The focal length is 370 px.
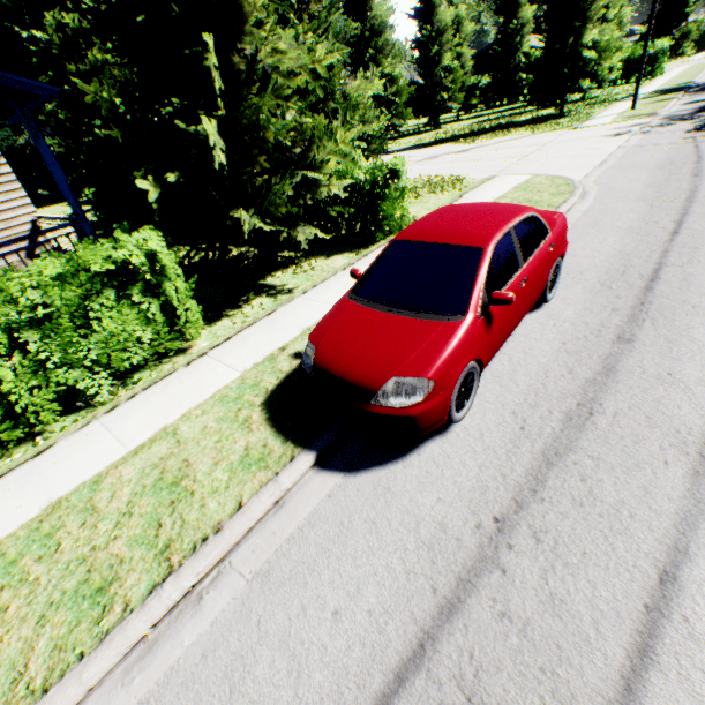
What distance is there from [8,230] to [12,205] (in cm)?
75

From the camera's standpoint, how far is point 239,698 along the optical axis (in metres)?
2.48

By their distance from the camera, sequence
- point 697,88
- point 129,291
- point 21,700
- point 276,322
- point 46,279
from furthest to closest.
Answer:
point 697,88 > point 276,322 > point 129,291 > point 46,279 > point 21,700

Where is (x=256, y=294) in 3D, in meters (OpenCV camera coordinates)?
(-2.14, -1.29, 8.18)

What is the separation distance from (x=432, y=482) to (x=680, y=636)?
1857 mm

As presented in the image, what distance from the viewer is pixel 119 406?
5390 millimetres

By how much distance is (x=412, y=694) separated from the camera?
2.36m

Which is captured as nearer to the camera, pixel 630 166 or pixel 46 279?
pixel 46 279

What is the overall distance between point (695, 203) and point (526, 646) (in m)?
10.1

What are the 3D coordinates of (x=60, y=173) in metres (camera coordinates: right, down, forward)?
(-6.53, -4.00, 8.12)

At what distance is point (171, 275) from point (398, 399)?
4577 mm

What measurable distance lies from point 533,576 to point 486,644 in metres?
0.61

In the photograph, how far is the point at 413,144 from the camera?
26.5 metres

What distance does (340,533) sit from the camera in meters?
3.32

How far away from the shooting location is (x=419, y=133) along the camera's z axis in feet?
108

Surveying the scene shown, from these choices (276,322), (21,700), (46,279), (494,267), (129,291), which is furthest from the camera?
(276,322)

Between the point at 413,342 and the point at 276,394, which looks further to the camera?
the point at 276,394

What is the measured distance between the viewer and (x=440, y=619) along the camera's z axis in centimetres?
267

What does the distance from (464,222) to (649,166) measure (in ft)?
34.6

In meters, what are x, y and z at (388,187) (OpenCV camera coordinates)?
(0.86, -3.99, 8.92)

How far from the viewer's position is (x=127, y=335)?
5619 millimetres

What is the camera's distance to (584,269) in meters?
6.63

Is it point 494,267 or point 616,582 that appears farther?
point 494,267
